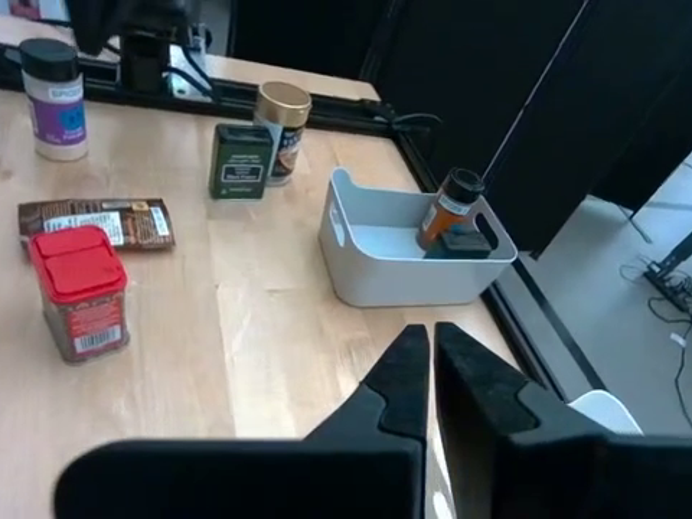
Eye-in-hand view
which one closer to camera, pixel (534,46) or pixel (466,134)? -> Pixel (534,46), I think.
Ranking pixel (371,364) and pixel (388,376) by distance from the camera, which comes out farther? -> I think pixel (371,364).
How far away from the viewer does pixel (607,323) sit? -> 195 centimeters.
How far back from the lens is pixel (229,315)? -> Roughly 44 centimeters from the viewpoint.
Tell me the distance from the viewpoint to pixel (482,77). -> 139 centimeters, roughly.
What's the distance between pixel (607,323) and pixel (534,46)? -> Looks like 125 centimeters.
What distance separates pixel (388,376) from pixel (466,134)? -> About 158 centimeters apart.
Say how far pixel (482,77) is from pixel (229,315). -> The distance is about 125 centimeters.
